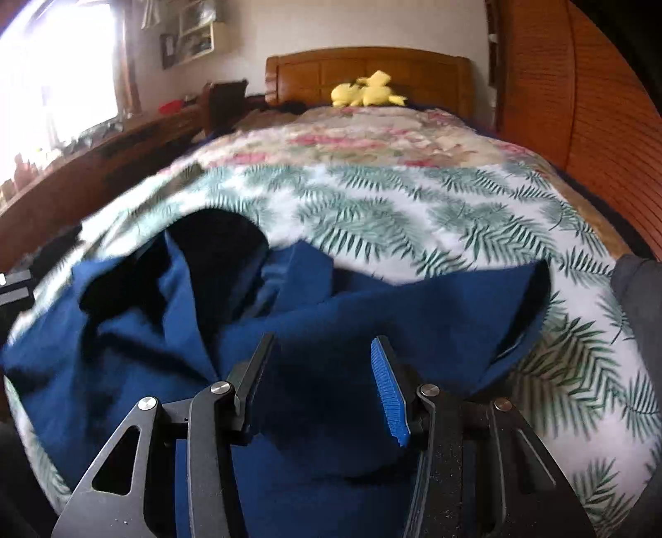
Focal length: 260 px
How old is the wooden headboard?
Can't tell its age from a photo.

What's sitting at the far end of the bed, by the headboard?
a yellow plush-looking object

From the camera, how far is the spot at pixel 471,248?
About 27.3 cm.

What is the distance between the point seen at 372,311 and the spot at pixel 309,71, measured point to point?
About 183.6 cm.

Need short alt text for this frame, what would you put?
Robot gripper over blue fabric on a bed

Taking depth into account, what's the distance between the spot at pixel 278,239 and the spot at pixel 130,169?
About 134.2 cm.

